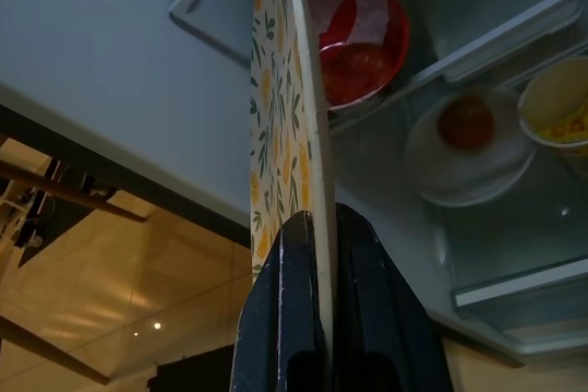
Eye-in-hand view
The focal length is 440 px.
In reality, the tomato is six centimetres wide.
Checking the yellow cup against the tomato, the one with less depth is the yellow cup.
